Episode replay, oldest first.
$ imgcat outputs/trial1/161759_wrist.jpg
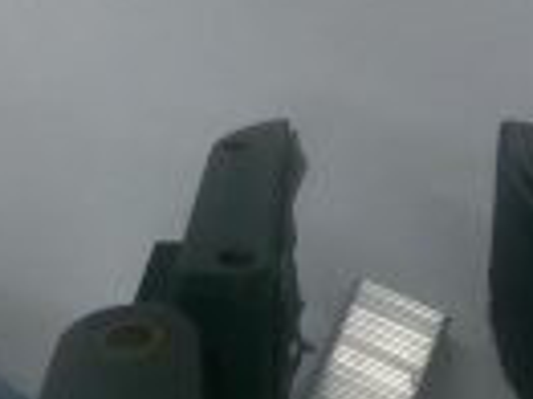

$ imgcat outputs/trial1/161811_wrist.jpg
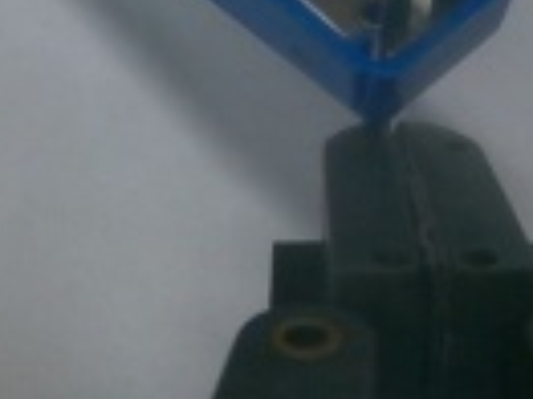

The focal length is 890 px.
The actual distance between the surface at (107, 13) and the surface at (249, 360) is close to 84 mm.
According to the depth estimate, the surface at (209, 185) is 125 mm from the camera.
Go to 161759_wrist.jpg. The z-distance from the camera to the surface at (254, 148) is 90 mm.
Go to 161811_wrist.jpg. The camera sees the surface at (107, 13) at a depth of 137 mm.
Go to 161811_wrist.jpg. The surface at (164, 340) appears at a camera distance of 116 mm.
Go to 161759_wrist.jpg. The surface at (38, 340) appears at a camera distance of 121 mm.
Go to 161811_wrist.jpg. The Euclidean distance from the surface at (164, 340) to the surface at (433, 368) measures 49 mm.
